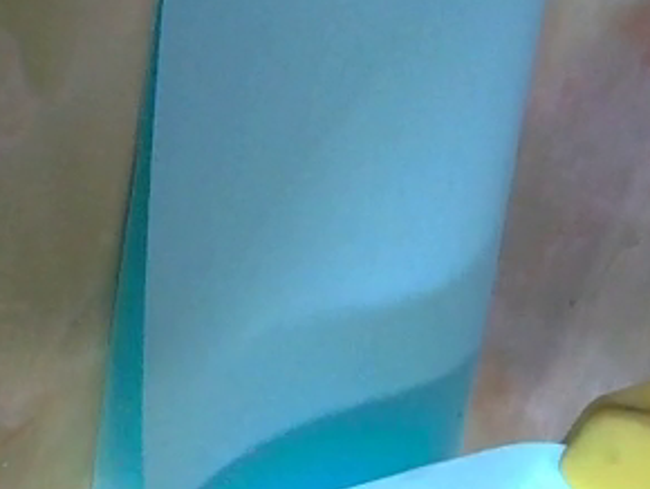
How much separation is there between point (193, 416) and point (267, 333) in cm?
1.7

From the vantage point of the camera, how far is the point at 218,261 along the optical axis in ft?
0.379

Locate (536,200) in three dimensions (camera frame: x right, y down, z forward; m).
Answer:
(0.047, -0.010, 0.206)

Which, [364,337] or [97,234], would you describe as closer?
[97,234]

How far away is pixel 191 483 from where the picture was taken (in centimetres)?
12.4

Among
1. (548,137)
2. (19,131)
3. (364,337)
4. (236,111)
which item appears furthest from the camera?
(548,137)

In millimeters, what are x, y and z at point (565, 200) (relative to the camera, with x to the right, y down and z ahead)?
(57, -11, 222)

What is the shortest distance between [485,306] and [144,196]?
111 millimetres

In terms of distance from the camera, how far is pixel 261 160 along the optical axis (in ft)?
0.381

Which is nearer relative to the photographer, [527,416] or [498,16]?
[498,16]

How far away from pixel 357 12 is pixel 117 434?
6.6 cm

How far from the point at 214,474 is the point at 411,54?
0.070 metres

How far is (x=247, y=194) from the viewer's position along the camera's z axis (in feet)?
0.381

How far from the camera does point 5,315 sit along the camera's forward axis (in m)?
0.091

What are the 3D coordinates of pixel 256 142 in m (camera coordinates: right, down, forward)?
(-0.009, -0.013, 0.114)

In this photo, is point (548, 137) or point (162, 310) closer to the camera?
point (162, 310)

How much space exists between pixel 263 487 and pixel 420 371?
0.047 metres

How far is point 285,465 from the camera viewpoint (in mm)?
142

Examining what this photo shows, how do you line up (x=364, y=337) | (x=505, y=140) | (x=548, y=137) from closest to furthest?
(x=364, y=337) < (x=505, y=140) < (x=548, y=137)

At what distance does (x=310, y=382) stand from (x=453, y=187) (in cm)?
4.7

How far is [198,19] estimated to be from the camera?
100mm

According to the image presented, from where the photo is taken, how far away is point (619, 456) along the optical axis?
16.4 centimetres

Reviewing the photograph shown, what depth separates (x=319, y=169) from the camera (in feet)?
0.418
